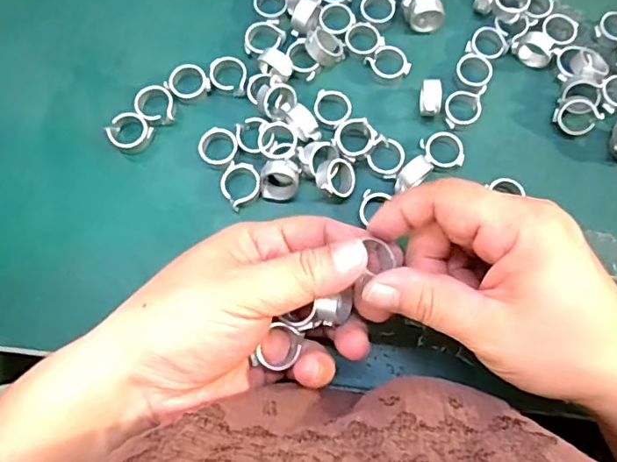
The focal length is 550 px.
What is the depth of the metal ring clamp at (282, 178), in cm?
29.6
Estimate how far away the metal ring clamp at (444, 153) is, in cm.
30.5
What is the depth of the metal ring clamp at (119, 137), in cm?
30.4
